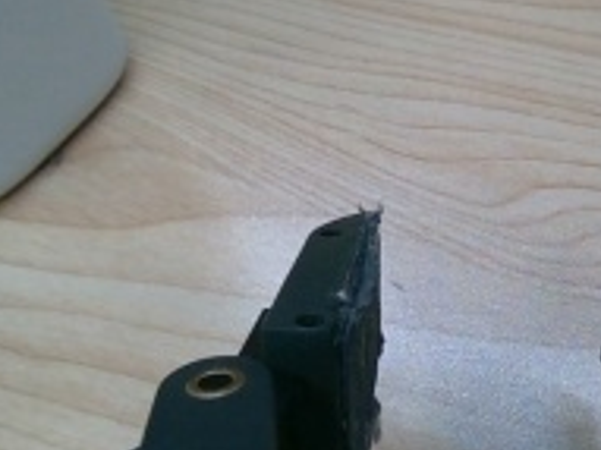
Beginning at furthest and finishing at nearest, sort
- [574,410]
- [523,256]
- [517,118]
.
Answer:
[517,118] → [523,256] → [574,410]

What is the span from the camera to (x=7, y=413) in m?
0.141

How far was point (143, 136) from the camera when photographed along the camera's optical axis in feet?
0.583

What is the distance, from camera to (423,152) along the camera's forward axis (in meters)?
0.157

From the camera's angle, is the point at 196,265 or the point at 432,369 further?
the point at 196,265

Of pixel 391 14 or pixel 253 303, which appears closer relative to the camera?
pixel 253 303

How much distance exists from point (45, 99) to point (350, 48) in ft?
0.240

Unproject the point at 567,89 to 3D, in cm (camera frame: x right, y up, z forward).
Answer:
(6.5, 3.4, 16.0)

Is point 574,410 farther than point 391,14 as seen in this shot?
No

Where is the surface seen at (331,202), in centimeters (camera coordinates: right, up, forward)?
(0.7, 0.5, 15.4)

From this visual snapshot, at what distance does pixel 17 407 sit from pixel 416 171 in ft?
0.304

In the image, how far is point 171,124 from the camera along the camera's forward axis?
0.178 metres

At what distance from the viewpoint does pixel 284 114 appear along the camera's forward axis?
0.567ft

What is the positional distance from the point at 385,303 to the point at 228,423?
75 millimetres

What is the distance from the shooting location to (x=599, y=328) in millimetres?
123

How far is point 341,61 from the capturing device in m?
0.180

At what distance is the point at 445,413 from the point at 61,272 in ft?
0.287

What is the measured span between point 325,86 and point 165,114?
0.132ft

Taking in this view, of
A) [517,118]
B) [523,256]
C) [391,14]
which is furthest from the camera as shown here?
[391,14]

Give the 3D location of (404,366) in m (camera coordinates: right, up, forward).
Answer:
(0.020, -0.027, 0.128)

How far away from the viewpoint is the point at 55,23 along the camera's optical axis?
164mm

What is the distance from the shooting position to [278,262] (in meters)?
0.148
